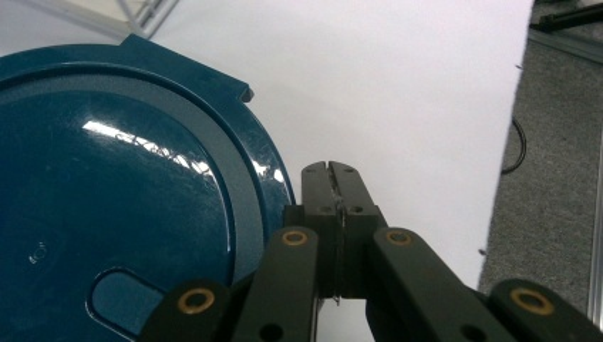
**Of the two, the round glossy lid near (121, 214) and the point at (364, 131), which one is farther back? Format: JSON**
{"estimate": "point at (364, 131)"}

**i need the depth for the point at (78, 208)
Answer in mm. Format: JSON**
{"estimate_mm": 132}

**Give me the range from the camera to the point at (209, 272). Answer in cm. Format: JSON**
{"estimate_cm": 12.6}

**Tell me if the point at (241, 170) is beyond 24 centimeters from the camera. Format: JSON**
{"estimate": false}

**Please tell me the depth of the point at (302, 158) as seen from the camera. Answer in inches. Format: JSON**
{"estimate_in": 6.9}

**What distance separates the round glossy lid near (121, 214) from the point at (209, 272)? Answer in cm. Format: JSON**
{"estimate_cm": 4.7}

